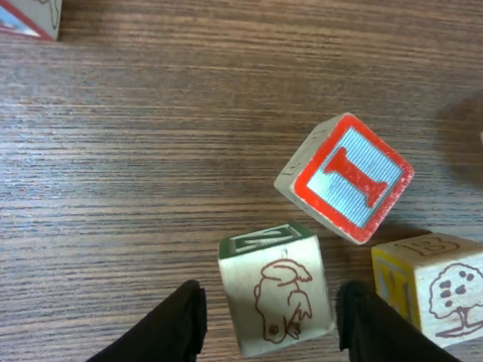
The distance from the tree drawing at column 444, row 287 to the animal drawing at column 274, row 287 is 6 centimeters.
